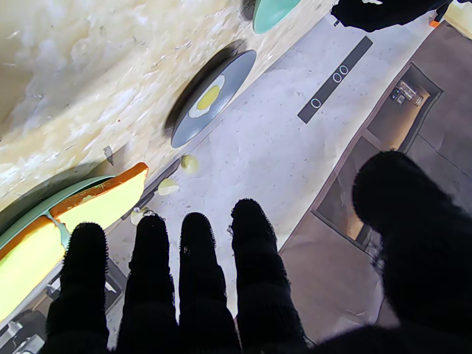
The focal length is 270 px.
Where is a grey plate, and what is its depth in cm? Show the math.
Position in the image: (235, 74)
Endpoints: (171, 141), (253, 50)
Span in pixels = √((253 − 171)² + (141 − 50)²) = 122 px
Actual span ≈ 16.8 cm
Depth = focal length × actual span ÷ span in pixels = 270 × 16.8 ÷ 122 = 37.2 cm
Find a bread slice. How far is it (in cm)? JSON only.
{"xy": [25, 259], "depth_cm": 24.9}
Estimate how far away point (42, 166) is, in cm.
20.2
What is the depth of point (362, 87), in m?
0.806
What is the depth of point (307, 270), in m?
0.624
